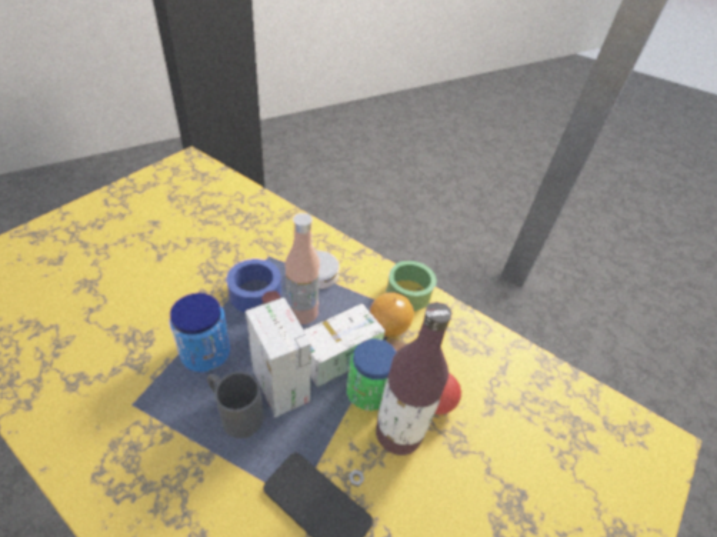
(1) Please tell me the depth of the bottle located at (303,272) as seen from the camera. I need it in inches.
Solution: 31 in
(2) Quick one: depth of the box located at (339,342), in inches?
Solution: 30 in
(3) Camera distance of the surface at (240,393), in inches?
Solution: 29 in
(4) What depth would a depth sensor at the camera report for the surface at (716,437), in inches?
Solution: 68 in
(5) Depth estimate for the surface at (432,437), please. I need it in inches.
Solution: 29 in
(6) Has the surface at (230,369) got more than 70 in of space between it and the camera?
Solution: no
